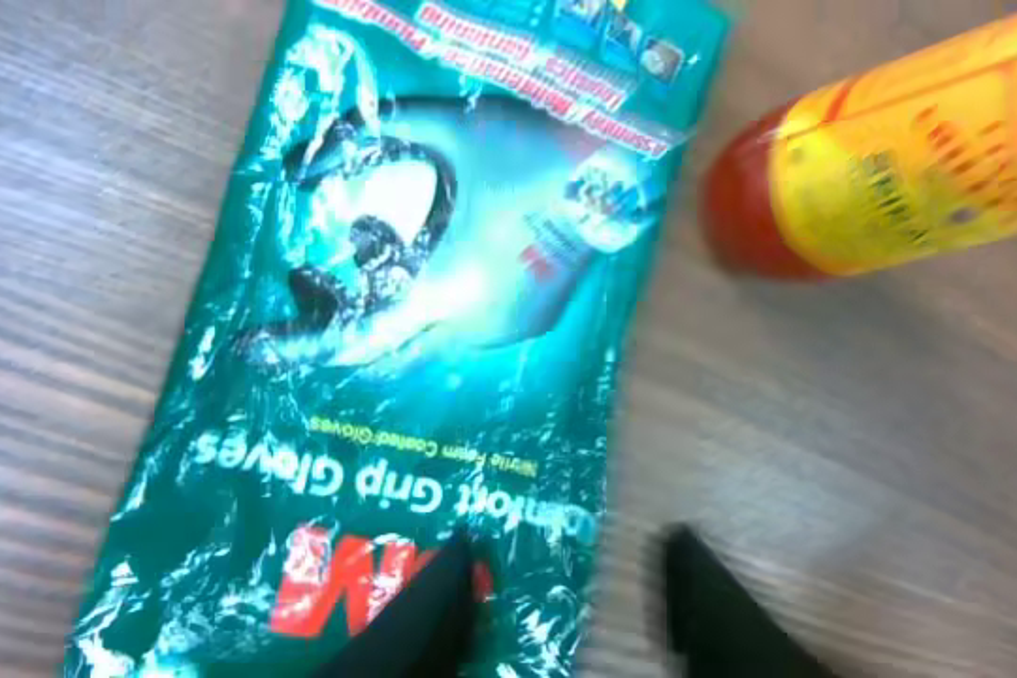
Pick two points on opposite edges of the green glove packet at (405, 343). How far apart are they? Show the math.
Physical size ≈ 12.6 cm
Opposite edges: (195, 293), (615, 393)
Size in pixels = √((615 - 195)² + (393 - 293)²) = 432 px
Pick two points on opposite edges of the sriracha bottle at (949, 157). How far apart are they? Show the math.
Physical size ≈ 5.0 cm
Opposite edges: (922, 50), (972, 246)
Size in pixels = √((972 - 922)² + (246 - 50)²) = 202 px
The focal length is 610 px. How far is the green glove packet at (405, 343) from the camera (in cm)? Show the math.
Depth = focal length × physical size / size in pixels = 610 × 12.6 / 432 = 17.8 cm
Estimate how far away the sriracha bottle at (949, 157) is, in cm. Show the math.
Depth = focal length × physical size / size in pixels = 610 × 5.0 / 202 = 15.1 cm
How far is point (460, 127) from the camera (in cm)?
18.3
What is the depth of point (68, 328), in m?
0.165
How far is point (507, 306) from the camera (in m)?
0.189
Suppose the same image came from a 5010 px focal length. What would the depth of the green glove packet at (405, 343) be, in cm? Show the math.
Depth = focal length × physical size / size in pixels = 5010 × 12.6 / 432 = 146.1 cm
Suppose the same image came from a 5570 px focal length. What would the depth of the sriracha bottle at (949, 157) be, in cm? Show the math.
Depth = focal length × physical size / size in pixels = 5570 × 5.0 / 202 = 137.9 cm
